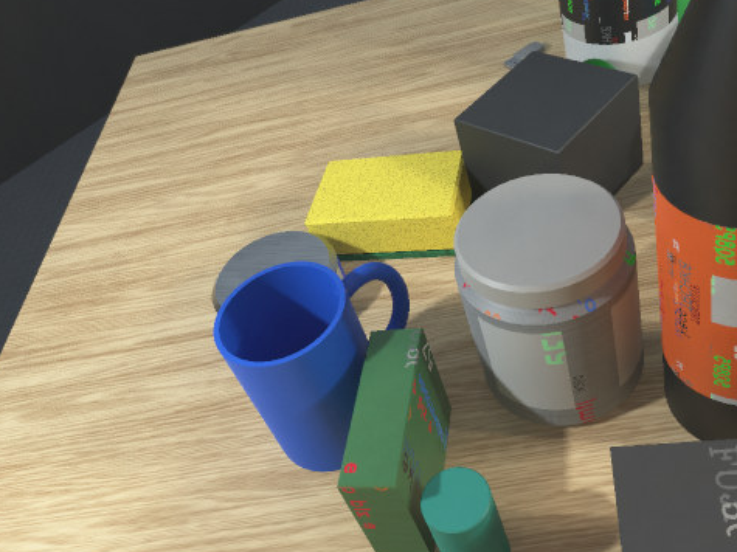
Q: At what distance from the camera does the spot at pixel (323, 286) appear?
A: 0.431 meters
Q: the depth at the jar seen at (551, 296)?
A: 0.352 meters
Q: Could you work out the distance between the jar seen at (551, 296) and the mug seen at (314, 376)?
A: 0.120 meters
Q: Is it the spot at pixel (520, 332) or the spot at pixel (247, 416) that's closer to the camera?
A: The spot at pixel (520, 332)
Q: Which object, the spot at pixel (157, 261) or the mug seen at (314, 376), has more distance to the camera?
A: The spot at pixel (157, 261)
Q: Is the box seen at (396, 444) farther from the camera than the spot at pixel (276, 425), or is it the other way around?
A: The spot at pixel (276, 425)
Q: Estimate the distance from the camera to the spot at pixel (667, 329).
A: 0.363 meters
